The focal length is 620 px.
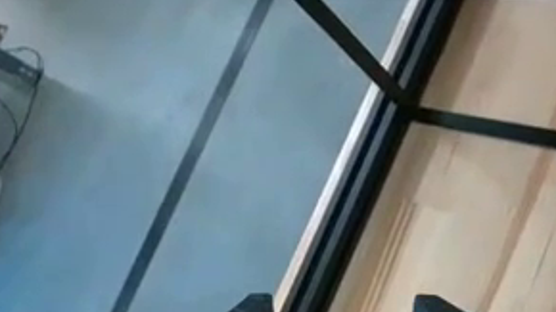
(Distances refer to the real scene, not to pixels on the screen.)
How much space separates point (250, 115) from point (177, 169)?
312 millimetres

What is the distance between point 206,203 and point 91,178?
66.0 cm

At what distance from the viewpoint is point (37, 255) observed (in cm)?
232.6

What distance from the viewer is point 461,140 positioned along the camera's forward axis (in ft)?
1.234

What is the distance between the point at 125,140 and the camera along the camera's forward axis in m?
2.263

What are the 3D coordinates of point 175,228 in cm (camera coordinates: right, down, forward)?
(-31.0, 22.3, 188.2)

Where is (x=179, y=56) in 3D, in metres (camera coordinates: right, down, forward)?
(-0.350, -0.350, 2.268)

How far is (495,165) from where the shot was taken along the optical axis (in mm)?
355

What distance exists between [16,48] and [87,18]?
2.039ft

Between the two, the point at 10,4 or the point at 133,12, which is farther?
the point at 10,4

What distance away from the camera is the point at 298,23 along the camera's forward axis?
6.305 ft

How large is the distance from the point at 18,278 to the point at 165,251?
0.831 meters

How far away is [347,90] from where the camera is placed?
5.482ft

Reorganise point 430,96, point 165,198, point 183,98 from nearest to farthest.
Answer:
1. point 430,96
2. point 165,198
3. point 183,98

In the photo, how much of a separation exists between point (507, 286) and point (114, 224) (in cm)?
190.3

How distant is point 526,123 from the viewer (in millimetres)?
355

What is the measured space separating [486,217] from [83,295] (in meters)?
1.908

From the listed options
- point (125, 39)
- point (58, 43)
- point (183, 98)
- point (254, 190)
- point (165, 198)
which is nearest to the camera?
point (254, 190)

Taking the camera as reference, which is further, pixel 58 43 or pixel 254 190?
pixel 58 43

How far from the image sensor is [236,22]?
83.80 inches

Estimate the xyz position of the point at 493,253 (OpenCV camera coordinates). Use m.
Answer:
(0.118, 0.054, 0.333)

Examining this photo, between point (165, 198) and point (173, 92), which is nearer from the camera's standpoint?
point (165, 198)

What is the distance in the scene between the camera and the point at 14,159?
2764 mm
